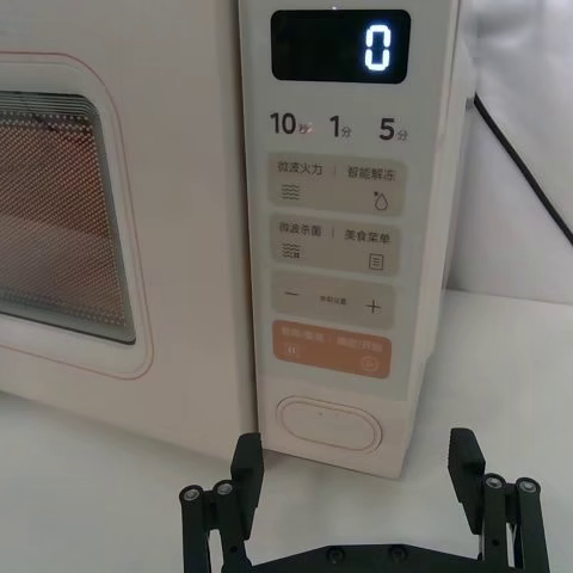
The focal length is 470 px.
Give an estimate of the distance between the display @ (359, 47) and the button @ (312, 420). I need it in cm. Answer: The button @ (312, 420) lies at a distance from the display @ (359, 47) of about 17.7 centimeters.
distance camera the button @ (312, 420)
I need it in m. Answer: Looking through the camera, the button @ (312, 420) is about 0.248 meters away.
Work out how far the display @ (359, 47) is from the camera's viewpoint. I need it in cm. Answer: The distance from the camera to the display @ (359, 47) is 17.0 centimeters.
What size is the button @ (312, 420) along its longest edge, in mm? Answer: The real-world length of the button @ (312, 420) comes to approximately 57 millimeters.
